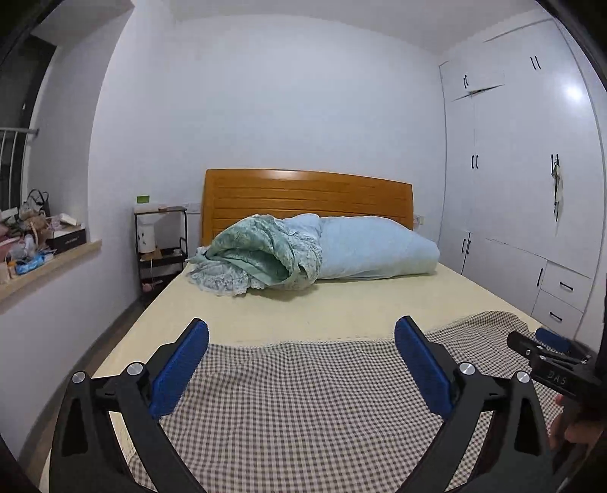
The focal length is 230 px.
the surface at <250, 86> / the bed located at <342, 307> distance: 173.1 cm
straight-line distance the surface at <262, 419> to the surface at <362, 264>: 90.6 cm
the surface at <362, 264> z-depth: 114.5 cm
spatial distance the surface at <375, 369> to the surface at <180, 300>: 74.2 cm
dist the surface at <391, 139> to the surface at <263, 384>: 201.8 cm
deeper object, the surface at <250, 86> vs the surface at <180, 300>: the surface at <250, 86>
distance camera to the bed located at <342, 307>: 88.8 cm
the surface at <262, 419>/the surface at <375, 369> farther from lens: the surface at <375, 369>
